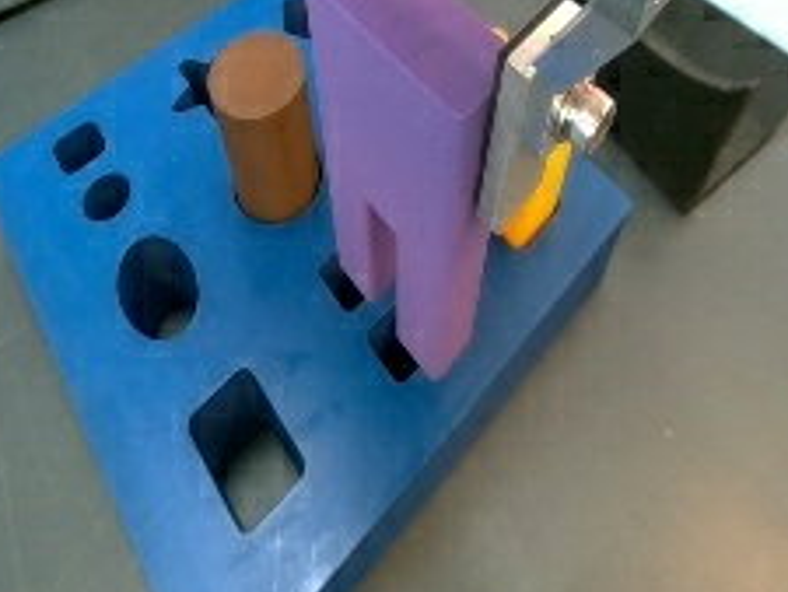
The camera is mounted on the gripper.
A gripper closing on the brown cylinder needs an opening of about 0.036 meters.
